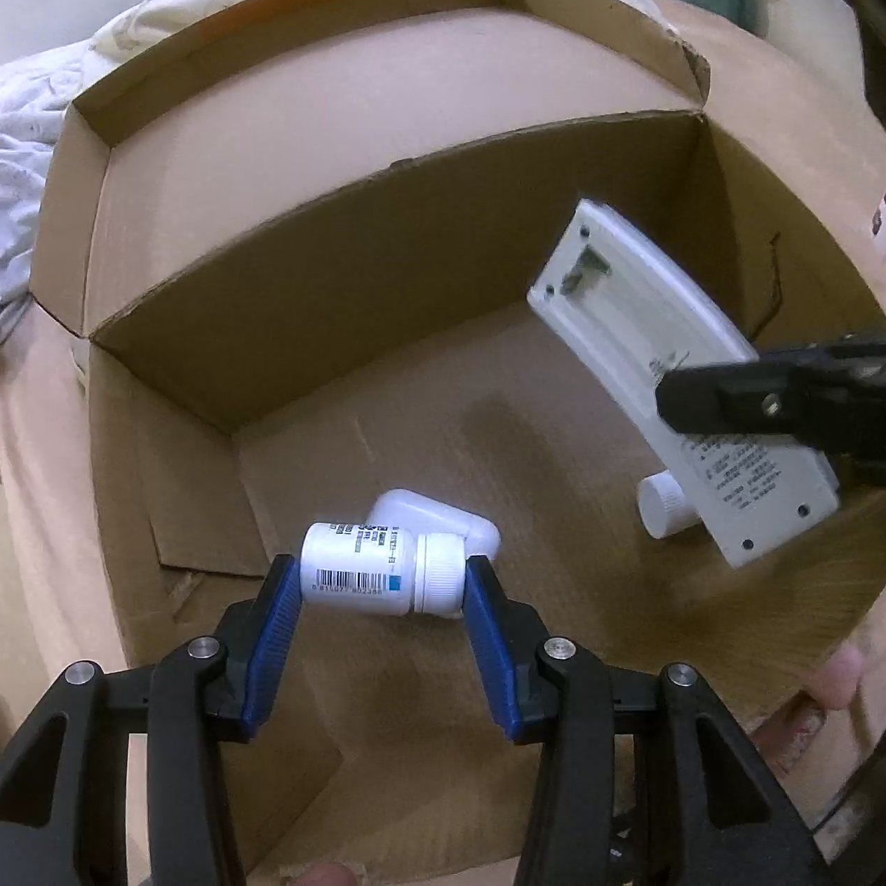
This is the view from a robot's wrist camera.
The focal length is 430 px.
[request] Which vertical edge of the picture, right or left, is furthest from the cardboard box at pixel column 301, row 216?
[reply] right
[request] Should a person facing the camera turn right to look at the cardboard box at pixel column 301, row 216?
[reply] yes
